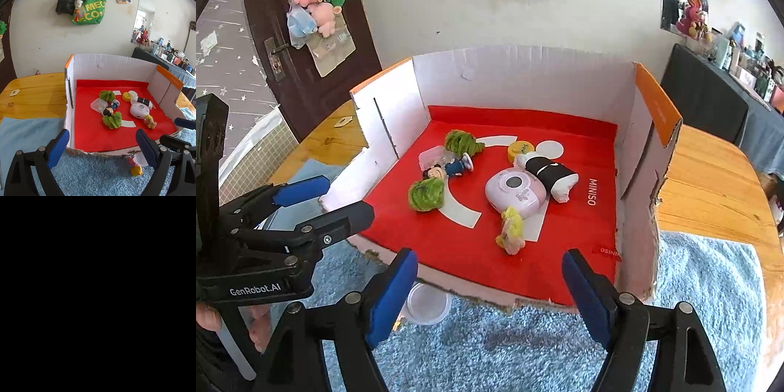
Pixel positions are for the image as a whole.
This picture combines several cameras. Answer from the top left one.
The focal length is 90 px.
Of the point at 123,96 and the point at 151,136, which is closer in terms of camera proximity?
the point at 151,136

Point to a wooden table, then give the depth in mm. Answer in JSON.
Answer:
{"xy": [31, 96], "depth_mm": 248}

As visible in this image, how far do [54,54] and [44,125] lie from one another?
3.782 ft

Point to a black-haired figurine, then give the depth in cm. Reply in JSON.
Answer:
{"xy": [108, 111], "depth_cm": 19.0}

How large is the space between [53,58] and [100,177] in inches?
51.30

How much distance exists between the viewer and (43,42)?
2.876 ft

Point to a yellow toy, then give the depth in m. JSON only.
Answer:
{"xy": [136, 170], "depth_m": 0.107}

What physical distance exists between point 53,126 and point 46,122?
0.020 metres

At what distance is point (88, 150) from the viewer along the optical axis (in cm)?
14.2

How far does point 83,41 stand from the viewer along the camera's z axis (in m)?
0.986

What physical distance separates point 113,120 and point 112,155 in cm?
7.4

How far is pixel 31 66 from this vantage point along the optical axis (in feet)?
3.397

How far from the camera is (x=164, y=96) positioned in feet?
0.776

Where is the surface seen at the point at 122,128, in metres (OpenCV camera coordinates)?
(0.051, 0.064, 0.183)

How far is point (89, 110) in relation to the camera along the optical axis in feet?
0.711

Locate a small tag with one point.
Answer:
(14, 93)

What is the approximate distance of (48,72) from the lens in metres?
1.173

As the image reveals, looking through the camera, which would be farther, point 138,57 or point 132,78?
point 138,57

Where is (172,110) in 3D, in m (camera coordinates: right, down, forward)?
(0.213, 0.033, 0.198)

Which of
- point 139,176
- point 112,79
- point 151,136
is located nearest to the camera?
point 139,176

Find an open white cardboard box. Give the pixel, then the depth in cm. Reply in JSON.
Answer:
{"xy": [114, 66], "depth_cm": 25.9}

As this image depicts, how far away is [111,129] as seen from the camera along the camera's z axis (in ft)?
0.588

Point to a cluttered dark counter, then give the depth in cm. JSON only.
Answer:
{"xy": [170, 60], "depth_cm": 93.9}
